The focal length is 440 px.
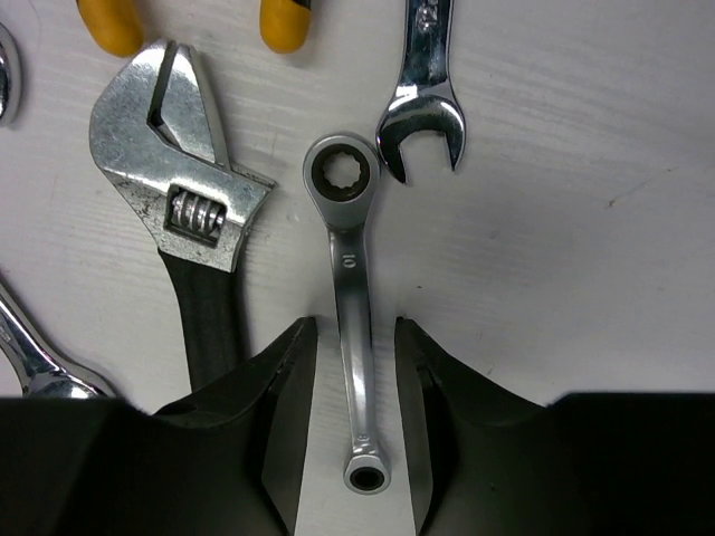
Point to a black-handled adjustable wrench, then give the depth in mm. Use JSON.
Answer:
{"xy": [179, 190], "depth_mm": 122}

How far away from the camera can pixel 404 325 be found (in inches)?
5.23

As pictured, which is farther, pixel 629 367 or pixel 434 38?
pixel 629 367

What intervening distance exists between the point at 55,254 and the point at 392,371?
0.387ft

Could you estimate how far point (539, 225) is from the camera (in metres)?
0.133

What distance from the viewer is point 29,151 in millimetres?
127

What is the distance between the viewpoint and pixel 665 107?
0.118m

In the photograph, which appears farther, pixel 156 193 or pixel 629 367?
pixel 629 367

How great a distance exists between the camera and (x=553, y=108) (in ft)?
0.391

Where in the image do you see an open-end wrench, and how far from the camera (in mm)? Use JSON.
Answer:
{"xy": [425, 101], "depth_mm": 118}

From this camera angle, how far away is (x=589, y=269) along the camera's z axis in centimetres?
13.8

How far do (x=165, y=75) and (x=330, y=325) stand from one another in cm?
8.8

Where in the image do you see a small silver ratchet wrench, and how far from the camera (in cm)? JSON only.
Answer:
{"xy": [349, 279], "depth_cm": 13.6}

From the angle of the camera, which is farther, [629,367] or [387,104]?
[629,367]

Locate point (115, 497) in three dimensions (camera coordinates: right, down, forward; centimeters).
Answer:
(-2.1, 2.0, 3.8)

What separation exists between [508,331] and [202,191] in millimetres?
106

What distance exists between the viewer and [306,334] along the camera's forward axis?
0.433ft

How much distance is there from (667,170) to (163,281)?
0.157 metres

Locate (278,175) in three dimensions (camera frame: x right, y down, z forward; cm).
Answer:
(-2.2, -2.6, 12.8)

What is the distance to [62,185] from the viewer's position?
13.1 cm
